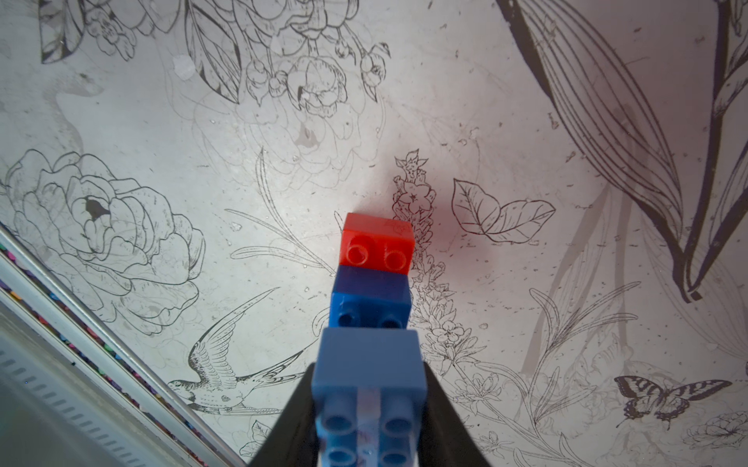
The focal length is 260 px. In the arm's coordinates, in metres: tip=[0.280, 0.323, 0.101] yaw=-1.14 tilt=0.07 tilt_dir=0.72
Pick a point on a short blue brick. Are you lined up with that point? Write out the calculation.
Short blue brick: pixel (370, 300)
Where the gripper would land: (369, 379)
Offset right in the image ≈ -0.001 m
Offset up in the image ≈ 0.020 m
Image right, in the arm's axes = (cos(yaw), sin(yaw)) = (cos(-1.14), sin(-1.14)) = (0.418, -0.909)
Image up, in the arm's axes = (-sin(yaw), cos(yaw)) = (0.909, 0.418)
Move = offset right × image right + offset up × image up = -0.001 × (0.418, -0.909) + 0.020 × (0.909, 0.418) = (0.018, 0.009) m
Target = tip + move = (0.280, 0.323) + (0.018, 0.009) = (0.298, 0.332) m
Distance to move = √(0.018² + 0.009²) = 0.02012 m
Lined up (within 0.02 m)? 0.02012 ≥ 0.02, so no
